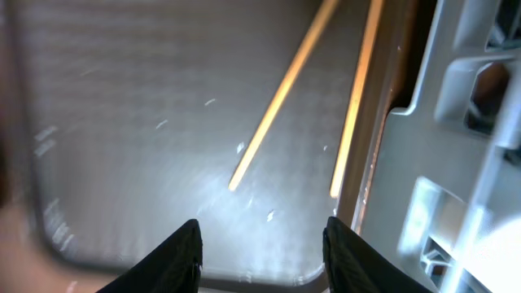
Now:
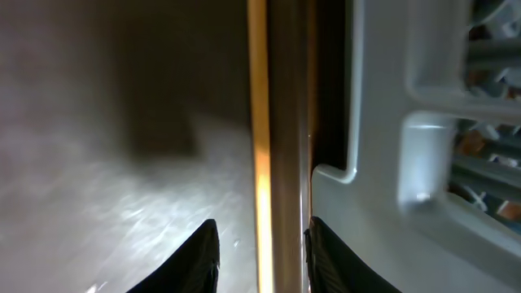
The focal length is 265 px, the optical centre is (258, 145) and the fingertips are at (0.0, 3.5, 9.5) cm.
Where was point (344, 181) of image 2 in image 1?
[406, 113]
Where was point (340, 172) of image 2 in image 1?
[405, 108]
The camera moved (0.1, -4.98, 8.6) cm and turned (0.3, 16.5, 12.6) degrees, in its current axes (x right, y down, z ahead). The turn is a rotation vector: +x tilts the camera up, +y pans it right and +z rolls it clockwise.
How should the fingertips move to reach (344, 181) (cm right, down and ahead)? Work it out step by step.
Match in image 1: (406, 113)
Lens distortion: small
With the camera's turn undone = (406, 113) rotated by (-0.3, -16.5, -12.6) degrees = (309, 97)
Parallax in y = 97 - 181 = -84 px
Pixels from centre = 97 - 145 = -48 px
Depth = (focal length * move down - pixels from centre * move ahead) / parallax = (265 * (-4.98) - (-48) * 8.6) / (-84) = (-1319.7 - (-412.8)) / (-84) = -906.9 / (-84) = 10.8 cm
Right of the camera = (x - centre x) * depth / focal length = (344 - 258) * 10.8 / 265 = 3.5 cm
Down from the camera = (y - centre y) * depth / focal length = (181 - 145) * 10.8 / 265 = 1.5 cm
Offset = (right, down, depth) - fingertips = (3.5, 1.5, 10.8) - (0.0, 3.5, 9.5) = (3.5, -2.0, 1.3) cm
If I closed now, would that point be between the fingertips? no
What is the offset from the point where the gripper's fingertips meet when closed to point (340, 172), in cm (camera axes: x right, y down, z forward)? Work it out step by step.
Match in image 1: (405, 108)
Lens distortion: small
With the camera's turn undone = (405, 108) rotated by (-0.3, -16.5, -12.6) degrees = (307, 93)
Parallax in y = 93 - 172 = -79 px
Pixels from centre = 93 - 145 = -52 px
Depth = (focal length * move down - pixels from centre * move ahead) / parallax = (265 * (-4.98) - (-52) * 8.6) / (-79) = (-1319.7 - (-447.2)) / (-79) = -872.5 / (-79) = 11.0 cm
Right of the camera = (x - centre x) * depth / focal length = (340 - 258) * 11.0 / 265 = 3.4 cm
Down from the camera = (y - centre y) * depth / focal length = (172 - 145) * 11.0 / 265 = 1.1 cm
Offset = (right, down, depth) - fingertips = (3.4, 1.1, 11.0) - (0.0, 3.5, 9.5) = (3.4, -2.4, 1.5) cm
If I closed now, would that point be between the fingertips? no
